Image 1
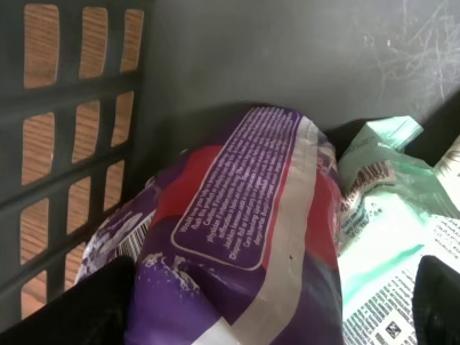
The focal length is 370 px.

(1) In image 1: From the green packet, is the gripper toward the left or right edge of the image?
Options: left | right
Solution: left
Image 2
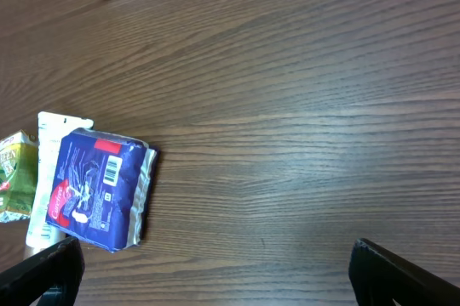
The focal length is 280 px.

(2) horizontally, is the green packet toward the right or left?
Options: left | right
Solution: left
